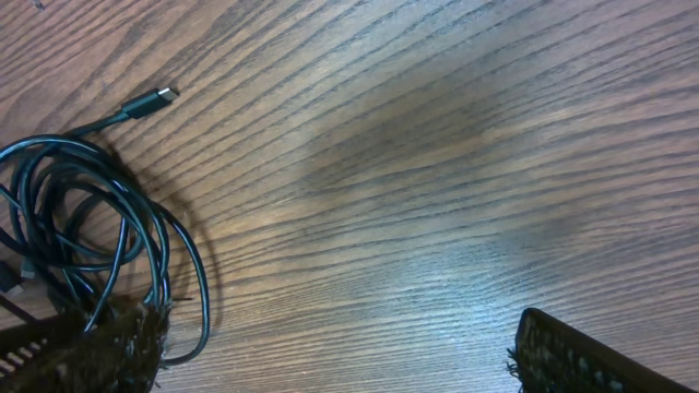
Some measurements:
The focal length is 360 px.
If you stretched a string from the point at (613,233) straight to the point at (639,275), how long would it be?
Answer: 0.027 meters
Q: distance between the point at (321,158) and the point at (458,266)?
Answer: 0.095 meters
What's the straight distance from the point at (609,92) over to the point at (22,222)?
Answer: 0.368 meters
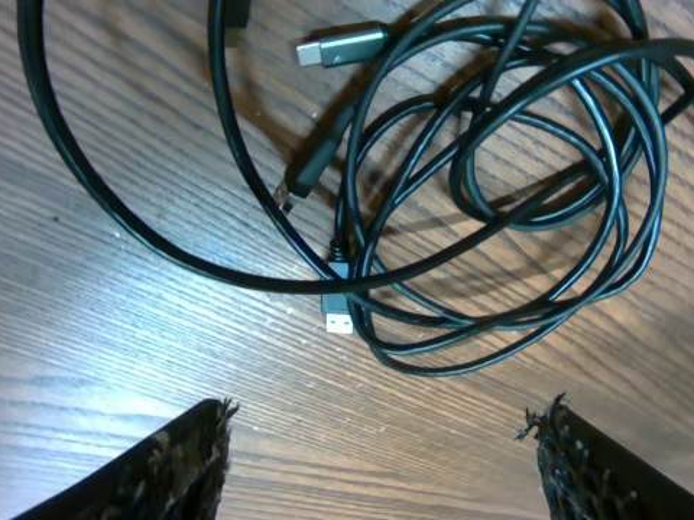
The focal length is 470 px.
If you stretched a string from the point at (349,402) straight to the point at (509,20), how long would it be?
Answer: 0.191 meters
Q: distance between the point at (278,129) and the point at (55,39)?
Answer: 0.072 meters
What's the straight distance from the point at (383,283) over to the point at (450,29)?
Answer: 0.088 meters
